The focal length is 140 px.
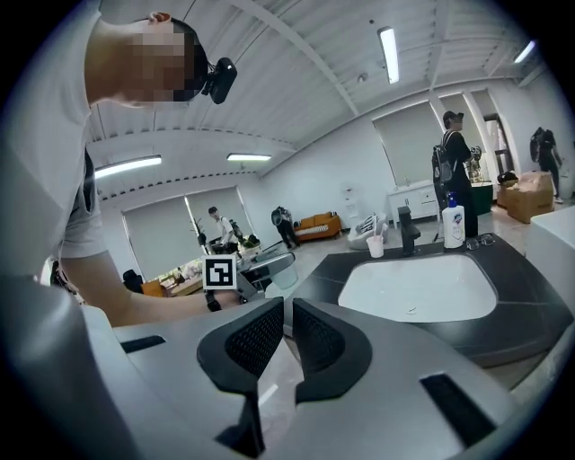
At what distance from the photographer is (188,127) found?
1515 mm

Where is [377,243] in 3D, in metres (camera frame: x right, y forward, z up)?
(0.354, 0.477, -0.047)

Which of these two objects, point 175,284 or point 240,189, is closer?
point 175,284

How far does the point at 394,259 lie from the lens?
43.5 centimetres

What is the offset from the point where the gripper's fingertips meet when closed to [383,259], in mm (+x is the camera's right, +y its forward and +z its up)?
(386, 364, -55)

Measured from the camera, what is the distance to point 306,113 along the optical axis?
2245mm

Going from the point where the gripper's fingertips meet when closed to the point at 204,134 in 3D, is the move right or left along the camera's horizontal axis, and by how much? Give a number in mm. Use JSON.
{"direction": "left", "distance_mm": 1374}

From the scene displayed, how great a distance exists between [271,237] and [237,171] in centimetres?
259.5

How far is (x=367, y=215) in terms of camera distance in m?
3.151

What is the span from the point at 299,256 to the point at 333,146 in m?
2.904

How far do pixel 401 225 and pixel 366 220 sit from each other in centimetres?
242.9

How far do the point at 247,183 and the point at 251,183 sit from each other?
0.472 feet

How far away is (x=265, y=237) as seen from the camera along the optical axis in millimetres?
4852

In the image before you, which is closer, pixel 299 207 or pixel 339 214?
pixel 339 214

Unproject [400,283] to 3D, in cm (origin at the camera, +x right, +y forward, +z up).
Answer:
(34.1, 32.8, -15.6)

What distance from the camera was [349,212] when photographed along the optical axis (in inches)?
123.92

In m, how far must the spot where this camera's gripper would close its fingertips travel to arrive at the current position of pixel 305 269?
2.477

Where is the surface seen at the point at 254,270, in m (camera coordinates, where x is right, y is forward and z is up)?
(-0.066, 0.265, -0.079)

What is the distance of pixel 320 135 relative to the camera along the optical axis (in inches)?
117.72

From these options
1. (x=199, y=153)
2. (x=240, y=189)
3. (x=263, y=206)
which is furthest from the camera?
(x=263, y=206)

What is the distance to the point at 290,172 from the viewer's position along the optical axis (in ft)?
13.335

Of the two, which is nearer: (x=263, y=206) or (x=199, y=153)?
(x=199, y=153)

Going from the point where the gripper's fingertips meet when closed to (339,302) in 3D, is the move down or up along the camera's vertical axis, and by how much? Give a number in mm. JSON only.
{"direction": "down", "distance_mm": 160}

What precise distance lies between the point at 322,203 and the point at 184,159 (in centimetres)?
359.6

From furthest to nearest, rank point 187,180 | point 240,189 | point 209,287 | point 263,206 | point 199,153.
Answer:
point 263,206 → point 240,189 → point 187,180 → point 199,153 → point 209,287

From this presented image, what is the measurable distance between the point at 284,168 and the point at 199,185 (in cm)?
263.9

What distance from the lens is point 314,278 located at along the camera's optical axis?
0.554 meters
